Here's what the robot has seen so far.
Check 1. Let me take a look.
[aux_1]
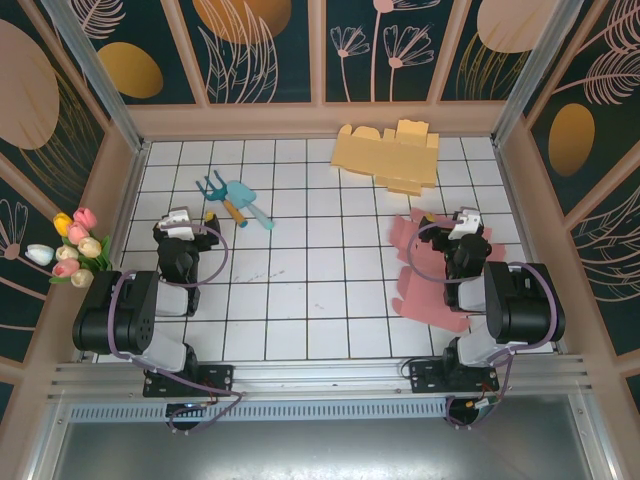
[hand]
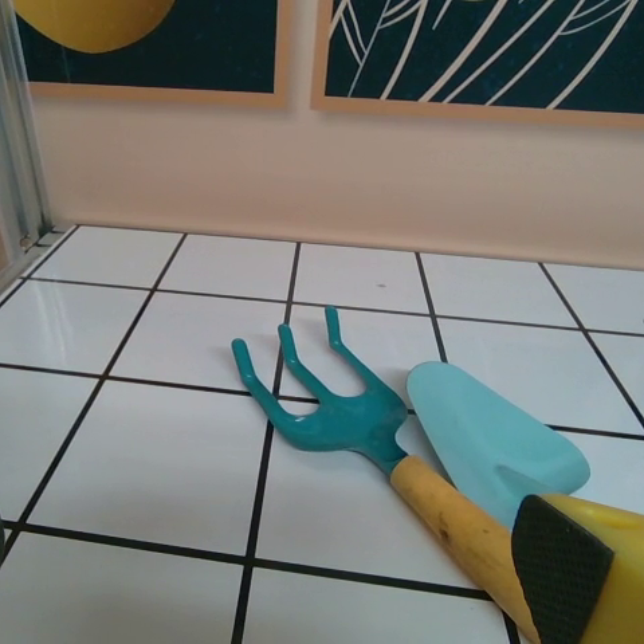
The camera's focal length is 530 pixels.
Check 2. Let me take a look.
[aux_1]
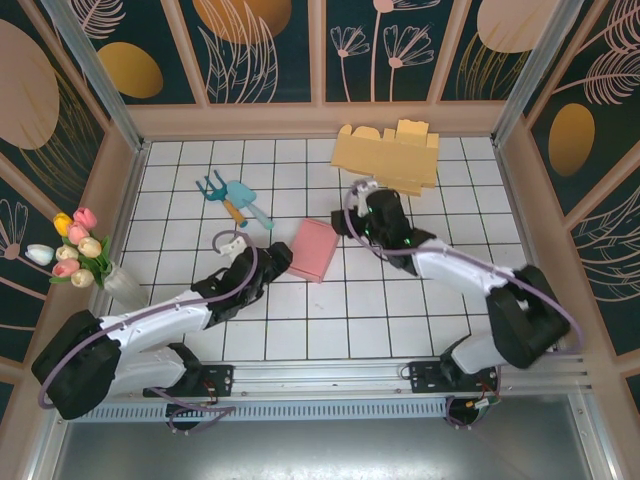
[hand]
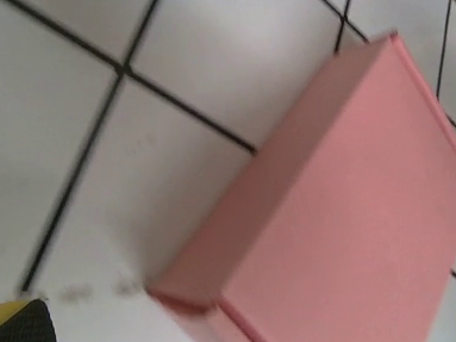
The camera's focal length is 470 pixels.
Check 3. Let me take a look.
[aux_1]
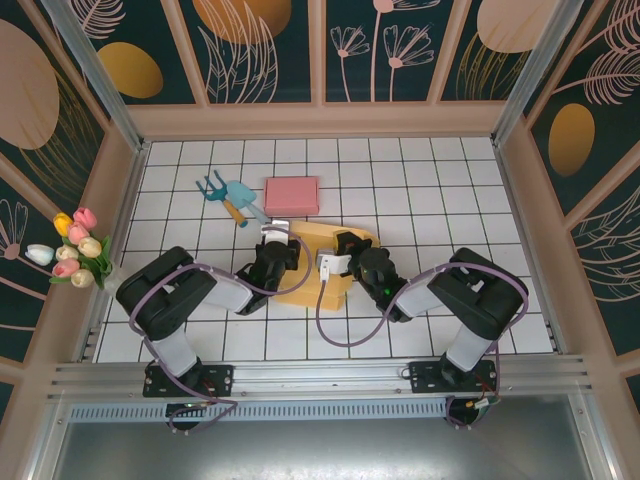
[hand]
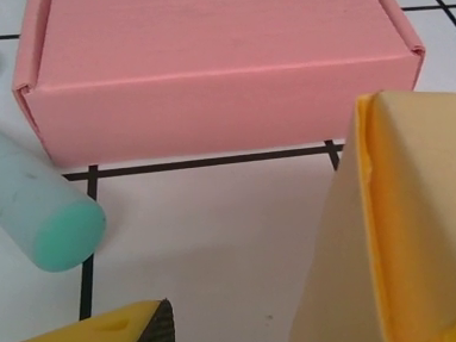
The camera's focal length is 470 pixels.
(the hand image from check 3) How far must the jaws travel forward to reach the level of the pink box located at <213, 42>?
113mm.
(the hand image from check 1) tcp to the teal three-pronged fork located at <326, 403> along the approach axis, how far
166mm.
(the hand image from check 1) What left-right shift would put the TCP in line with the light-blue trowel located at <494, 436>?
116mm to the right.
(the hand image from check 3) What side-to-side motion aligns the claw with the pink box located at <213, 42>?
17mm to the left.
